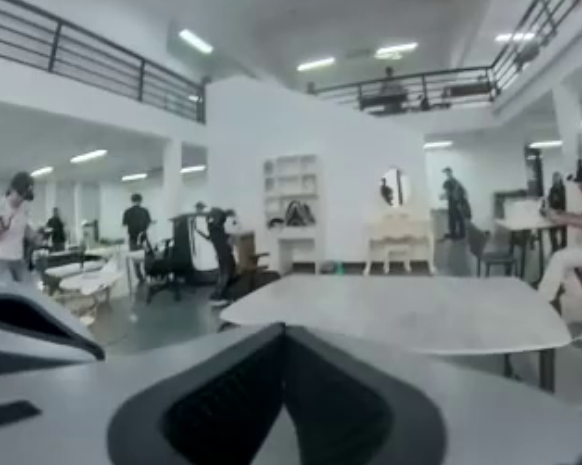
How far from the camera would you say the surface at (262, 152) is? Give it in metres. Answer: Depth: 4.757 metres.
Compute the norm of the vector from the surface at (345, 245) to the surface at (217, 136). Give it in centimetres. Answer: They're about 313.9 centimetres apart.
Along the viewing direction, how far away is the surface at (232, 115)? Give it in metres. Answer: Around 4.876 metres.
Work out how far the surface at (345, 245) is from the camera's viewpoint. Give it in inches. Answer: That's 176.1 inches.
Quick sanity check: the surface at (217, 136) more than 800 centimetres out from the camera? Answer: no
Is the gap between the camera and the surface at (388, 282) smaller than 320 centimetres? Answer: yes
